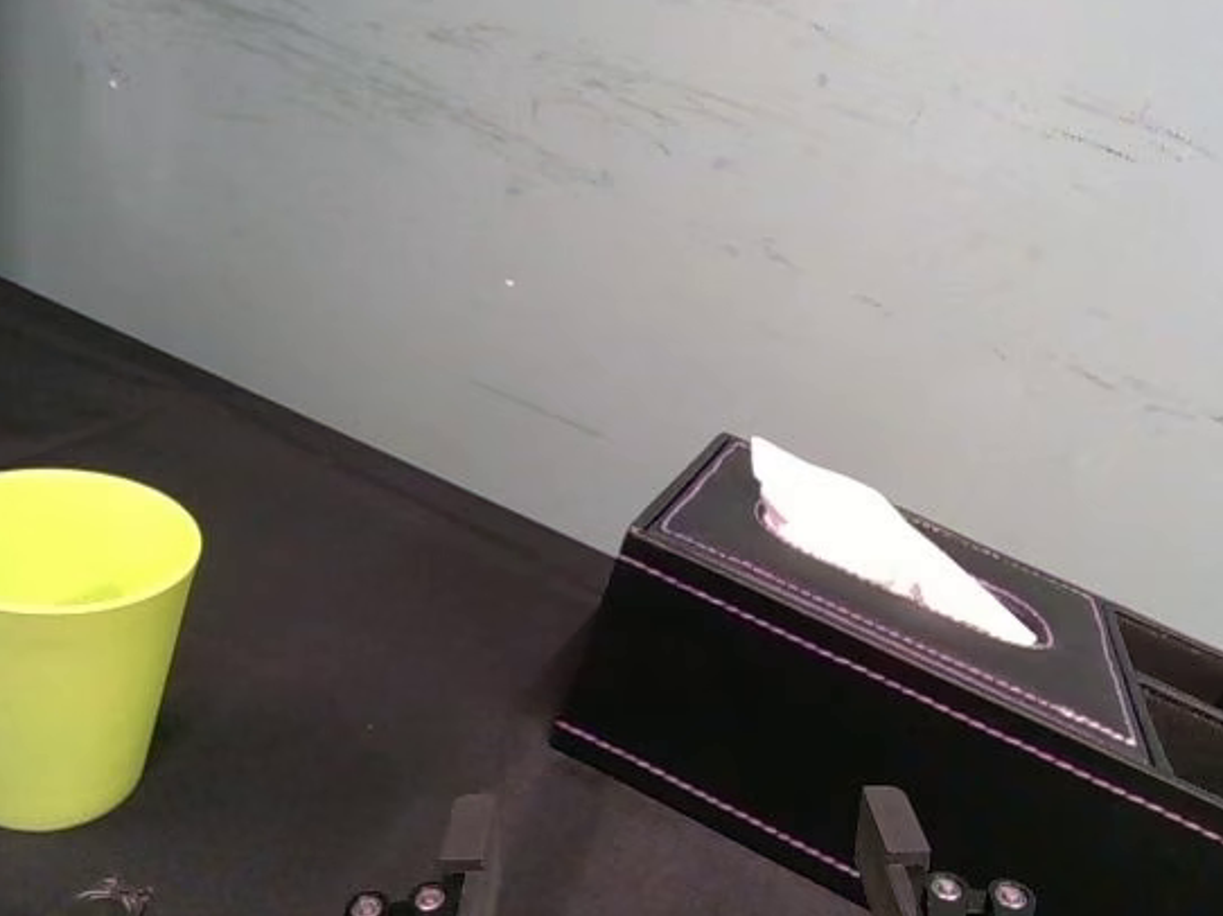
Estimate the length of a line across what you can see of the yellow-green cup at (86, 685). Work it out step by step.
True size: about 9.4 cm
Endpoints: (27, 470), (119, 803)
Size in the image = sqrt((119 - 27)^2 + (803 - 470)^2) = 345 px
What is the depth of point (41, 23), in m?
0.76
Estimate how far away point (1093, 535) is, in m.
0.62
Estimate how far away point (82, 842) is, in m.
0.24
